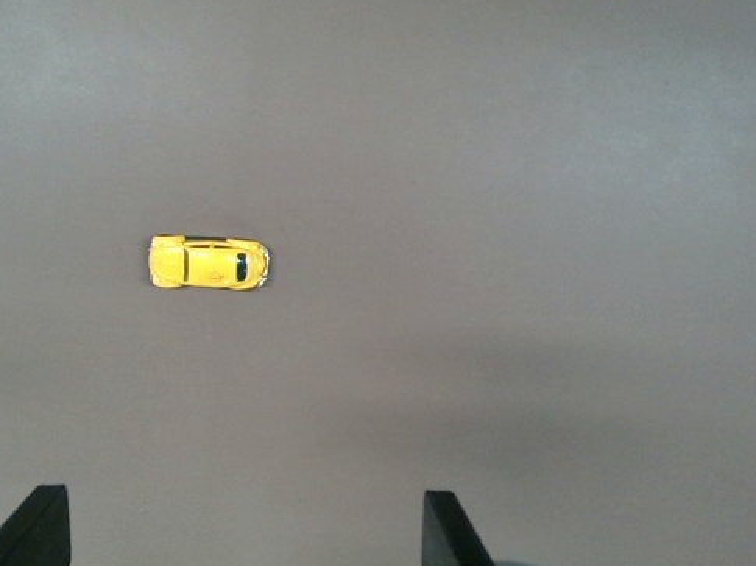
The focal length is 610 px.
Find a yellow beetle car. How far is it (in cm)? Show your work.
Position in the image: (181, 261)
Edges: (148, 260), (268, 263)
Span in pixels = √((268 − 148)² + (263 − 260)²) = 120 px
True span ≈ 10.8 cm
Distance from the camera = focal length × true span ÷ span in pixels = 610 × 10.8 ÷ 120 = 54.9 cm
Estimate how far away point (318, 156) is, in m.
0.553
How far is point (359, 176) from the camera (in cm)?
55.6
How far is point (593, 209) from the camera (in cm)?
56.2
